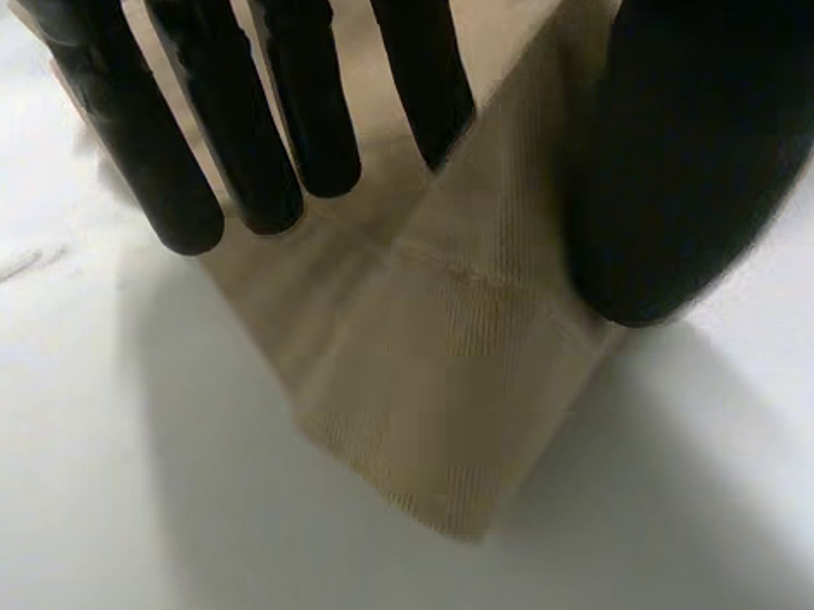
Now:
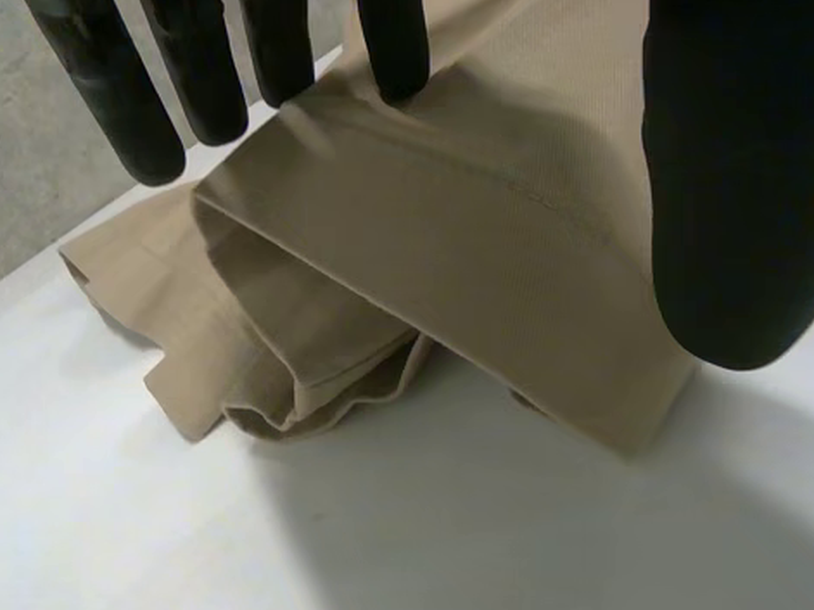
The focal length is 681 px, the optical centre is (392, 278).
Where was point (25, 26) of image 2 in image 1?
out of view
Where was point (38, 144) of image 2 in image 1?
out of view
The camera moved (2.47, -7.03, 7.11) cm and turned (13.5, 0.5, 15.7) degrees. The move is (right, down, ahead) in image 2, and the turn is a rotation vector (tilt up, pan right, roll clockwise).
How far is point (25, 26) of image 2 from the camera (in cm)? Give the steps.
Match in image 1: out of view, so can't triangulate
Depth ≈ 58.5 cm
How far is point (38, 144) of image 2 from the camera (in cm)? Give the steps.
Match in image 1: out of view, so can't triangulate
Depth ≈ 61.2 cm
